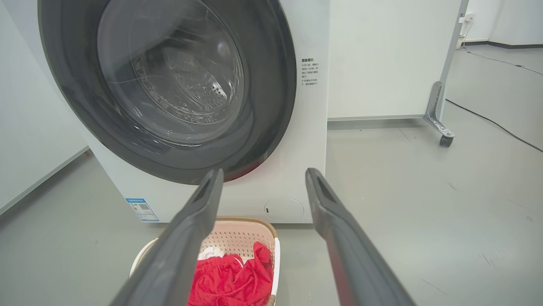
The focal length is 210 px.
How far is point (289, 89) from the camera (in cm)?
37.6
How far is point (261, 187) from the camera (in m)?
0.549
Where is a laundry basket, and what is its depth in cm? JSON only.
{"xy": [238, 230], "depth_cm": 52.7}
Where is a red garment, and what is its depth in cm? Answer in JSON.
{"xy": [229, 285], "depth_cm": 44.7}
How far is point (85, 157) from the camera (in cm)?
128.8
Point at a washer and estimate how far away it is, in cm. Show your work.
Pixel: (191, 77)
Opposite edges: (73, 111), (326, 111)
Apparent size = 326 − 73 = 253 px
Actual size ≈ 53.7 cm
Depth = focal length × actual size / apparent size = 210 × 53.7 / 253 = 44.6 cm
